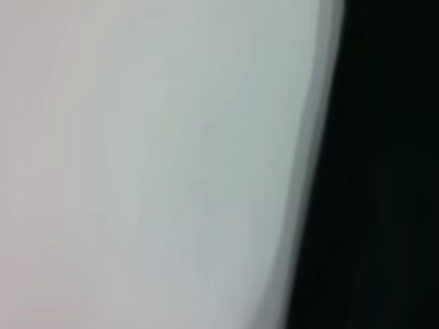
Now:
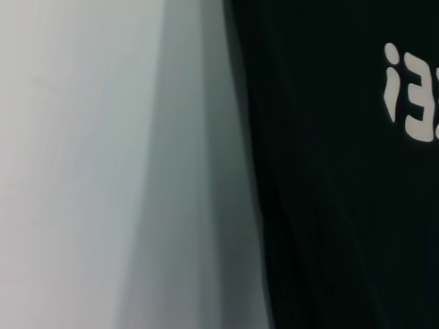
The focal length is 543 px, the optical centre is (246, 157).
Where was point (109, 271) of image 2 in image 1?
[249, 285]
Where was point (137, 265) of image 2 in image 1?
[271, 284]
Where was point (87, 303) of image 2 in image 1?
[230, 310]
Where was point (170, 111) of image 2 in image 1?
[309, 150]
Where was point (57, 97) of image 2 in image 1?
[221, 136]
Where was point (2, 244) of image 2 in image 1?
[172, 253]
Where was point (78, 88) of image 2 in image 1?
[237, 128]
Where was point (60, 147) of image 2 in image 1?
[220, 178]
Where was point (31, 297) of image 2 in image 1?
[190, 299]
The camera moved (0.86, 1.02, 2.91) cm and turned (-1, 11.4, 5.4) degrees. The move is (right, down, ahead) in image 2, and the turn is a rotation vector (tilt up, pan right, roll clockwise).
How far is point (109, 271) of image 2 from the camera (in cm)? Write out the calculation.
Same point in image 1: (249, 285)
Lens distortion: small
With the camera's turn undone = (249, 285) rotated by (1, -11.4, -5.4) degrees = (152, 281)
Shift in x = 152 - 109 = 43 px
Pixels from centre = 152 - 246 = -94 px
Depth = (focal length * move right - pixels from centre * move ahead) / shift = (543 * 0.86 - (-94) * 2.91) / 43 = (466.98 - (-273.54)) / 43 = 740.52 / 43 = 17.2 cm
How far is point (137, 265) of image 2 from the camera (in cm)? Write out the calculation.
Same point in image 1: (271, 284)
Lens distortion: small
With the camera's turn undone = (271, 284) rotated by (1, -11.4, -5.4) degrees = (174, 277)
Shift in x = 174 - 137 = 37 px
Pixels from centre = 174 - 246 = -72 px
Depth = (focal length * move right - pixels from centre * move ahead) / shift = (543 * 0.86 - (-72) * 2.91) / 37 = (466.98 - (-209.52)) / 37 = 676.5 / 37 = 18.3 cm
